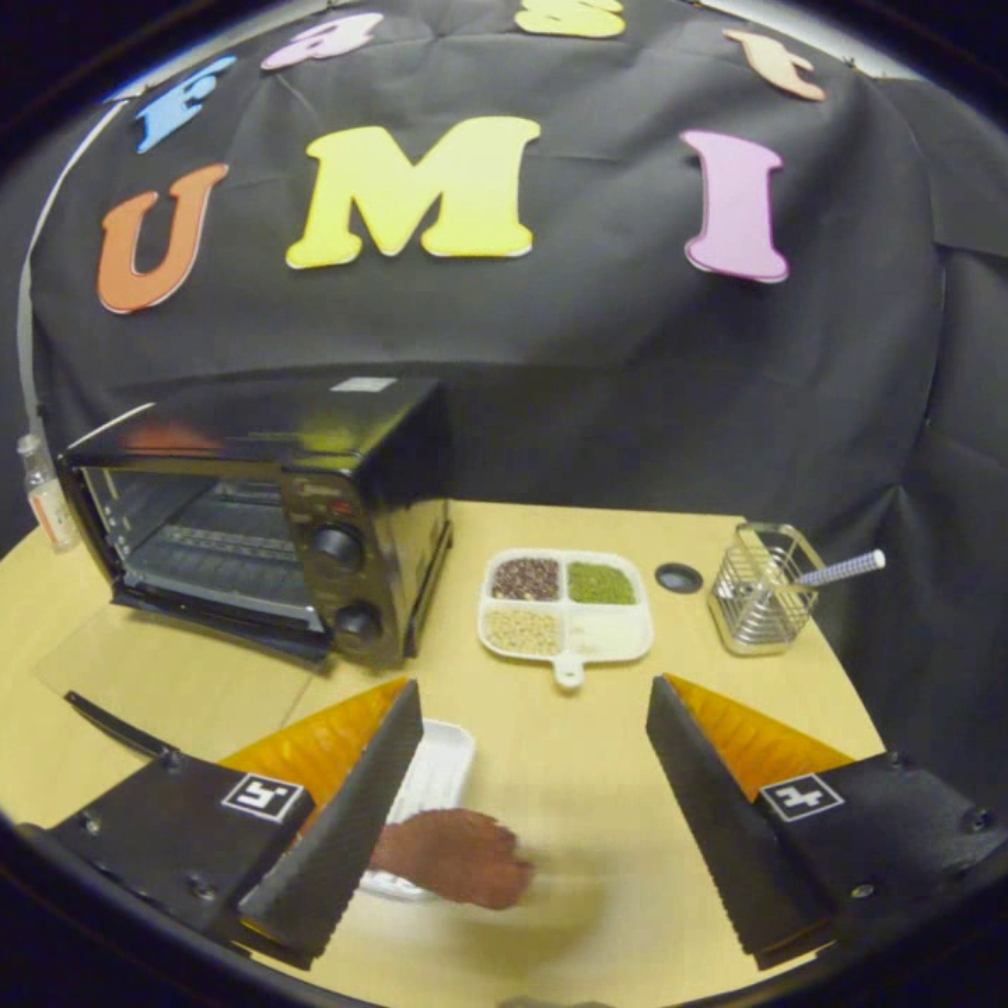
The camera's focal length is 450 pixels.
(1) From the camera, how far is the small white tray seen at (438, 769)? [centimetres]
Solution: 24.4 centimetres.
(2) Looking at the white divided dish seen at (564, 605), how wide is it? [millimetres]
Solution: 161 millimetres.
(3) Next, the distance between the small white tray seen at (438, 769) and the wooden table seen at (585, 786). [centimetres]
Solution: 9.9 centimetres.
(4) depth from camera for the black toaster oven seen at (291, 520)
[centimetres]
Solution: 25.3 centimetres.
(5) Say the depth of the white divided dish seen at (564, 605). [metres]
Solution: 0.406 metres.
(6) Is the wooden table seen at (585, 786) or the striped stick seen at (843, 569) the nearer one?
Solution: The wooden table.
